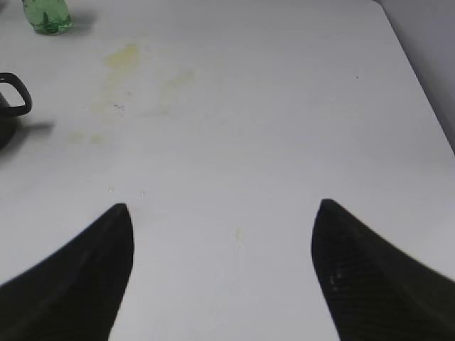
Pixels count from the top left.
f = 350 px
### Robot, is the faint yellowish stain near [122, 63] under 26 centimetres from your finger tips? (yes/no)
no

